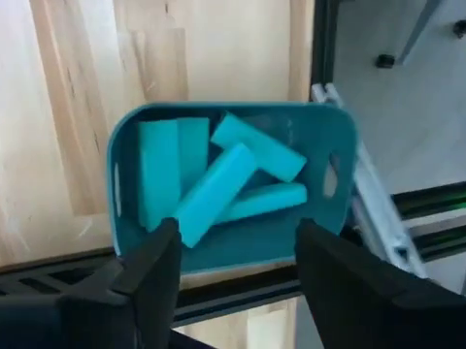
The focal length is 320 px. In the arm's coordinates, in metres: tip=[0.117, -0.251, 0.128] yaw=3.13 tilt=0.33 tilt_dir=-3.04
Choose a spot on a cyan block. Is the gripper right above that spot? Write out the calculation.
Cyan block: pixel (280, 160)
Spot straight below the gripper: (174, 160)
Offset right in the image ≈ 0.080 m
Offset up in the image ≈ -0.008 m
Image right, in the arm's axes = (cos(yaw), sin(yaw)) = (cos(3.13), sin(3.13)) = (-1.000, 0.012)
Image up, in the arm's axes = (-sin(yaw), cos(yaw)) = (-0.012, -1.000)
Move = offset right × image right + offset up × image up = 0.080 × (-1.000, 0.012) + (-0.008) × (-0.012, -1.000) = (-0.080, 0.009) m
New position = tip + move = (0.117, -0.251) + (-0.080, 0.009) = (0.037, -0.242) m
Distance to move = √((-0.080)² + 0.009²) = 0.081 m
Lined up (within 0.02 m)? 0.081 ≥ 0.02, so no
